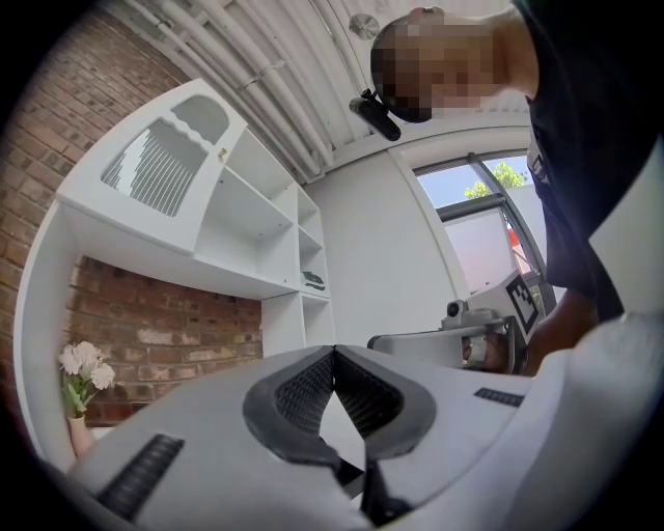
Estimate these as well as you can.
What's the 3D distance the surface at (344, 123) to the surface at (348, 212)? The distance is about 1.09 meters.
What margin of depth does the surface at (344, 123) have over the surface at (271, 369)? The surface at (344, 123) is 1.35 meters farther back.
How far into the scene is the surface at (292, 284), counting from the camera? About 0.60 meters from the camera.
